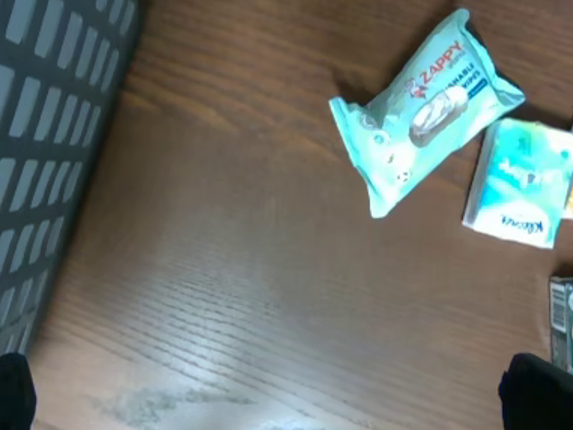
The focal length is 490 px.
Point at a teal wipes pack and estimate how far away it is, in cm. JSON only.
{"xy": [447, 96], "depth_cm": 29.6}
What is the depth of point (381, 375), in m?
0.343
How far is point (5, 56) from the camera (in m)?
0.189
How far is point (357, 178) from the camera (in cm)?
33.9
